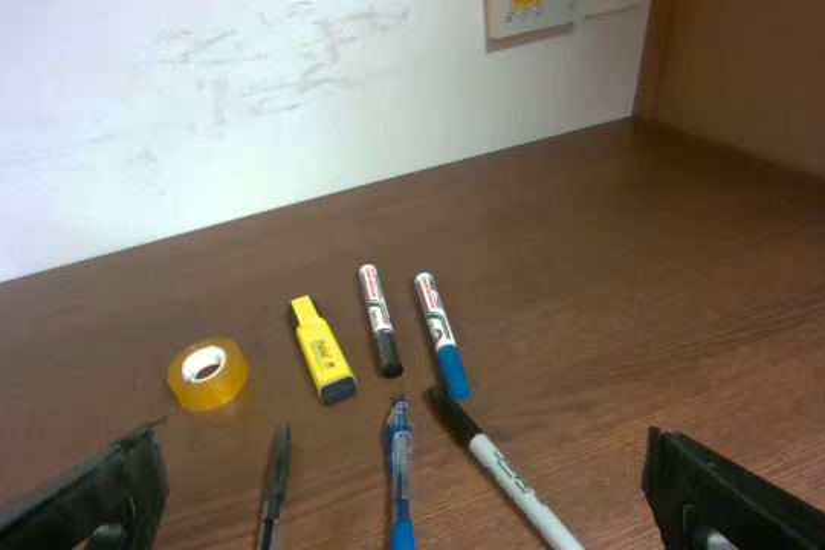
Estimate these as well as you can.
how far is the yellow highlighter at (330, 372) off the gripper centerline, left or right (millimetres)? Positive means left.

55

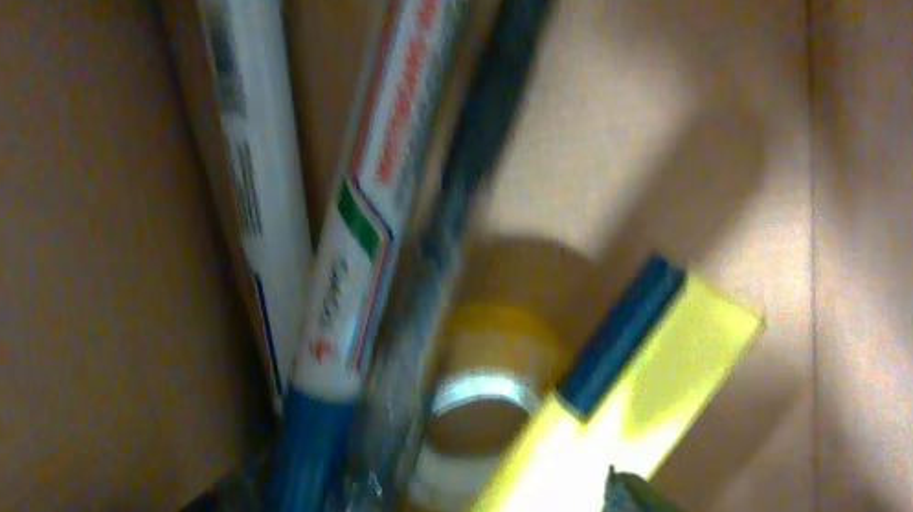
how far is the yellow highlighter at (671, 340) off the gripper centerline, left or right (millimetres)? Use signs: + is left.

-42

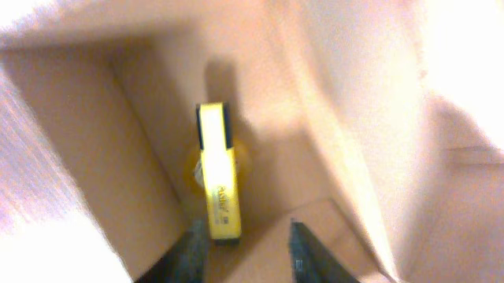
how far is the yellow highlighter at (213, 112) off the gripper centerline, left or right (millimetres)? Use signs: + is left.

27

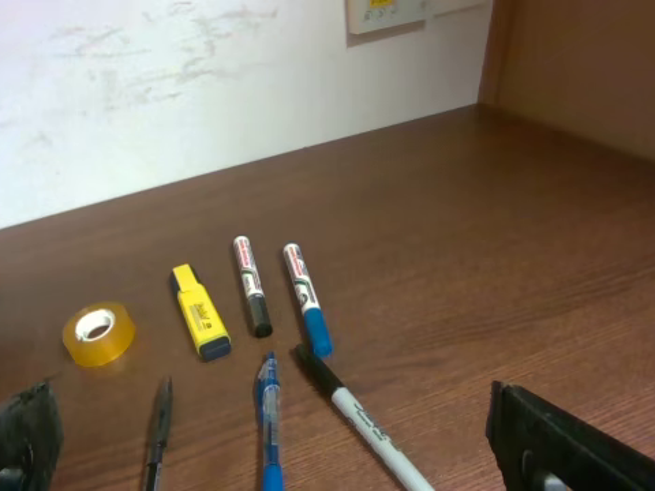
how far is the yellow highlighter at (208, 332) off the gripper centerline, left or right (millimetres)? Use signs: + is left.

55

